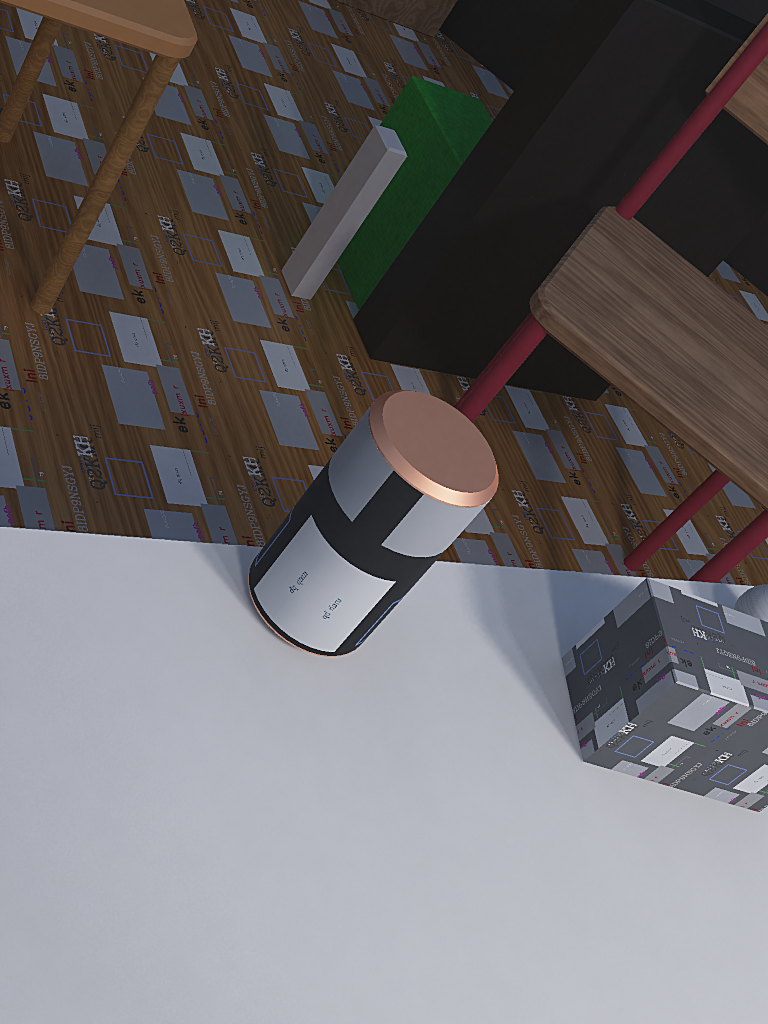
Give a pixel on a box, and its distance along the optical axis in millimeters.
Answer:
(675,694), 656 millimeters

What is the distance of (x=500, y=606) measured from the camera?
2.429 ft

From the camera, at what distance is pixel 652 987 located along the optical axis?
2.030ft

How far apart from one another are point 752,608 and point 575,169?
135.2 centimetres

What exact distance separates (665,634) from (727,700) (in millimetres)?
43

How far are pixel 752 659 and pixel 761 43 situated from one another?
4.373 feet

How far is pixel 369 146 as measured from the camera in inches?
82.43

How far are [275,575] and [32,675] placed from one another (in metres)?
0.124

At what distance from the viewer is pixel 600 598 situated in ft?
2.610

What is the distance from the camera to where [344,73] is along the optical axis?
290.9 cm

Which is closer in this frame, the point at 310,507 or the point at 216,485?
the point at 310,507

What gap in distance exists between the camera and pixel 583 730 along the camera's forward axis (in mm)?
701

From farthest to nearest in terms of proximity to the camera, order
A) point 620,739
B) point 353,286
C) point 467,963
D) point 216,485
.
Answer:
point 353,286, point 216,485, point 620,739, point 467,963

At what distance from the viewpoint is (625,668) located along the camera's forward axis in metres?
0.686

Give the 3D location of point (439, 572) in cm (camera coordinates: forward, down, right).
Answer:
(73.1, 3.3, 3.0)

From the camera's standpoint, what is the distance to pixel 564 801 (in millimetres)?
667

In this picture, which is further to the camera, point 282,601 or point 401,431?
point 282,601

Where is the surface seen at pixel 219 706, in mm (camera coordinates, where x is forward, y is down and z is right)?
(590, 84, -71)
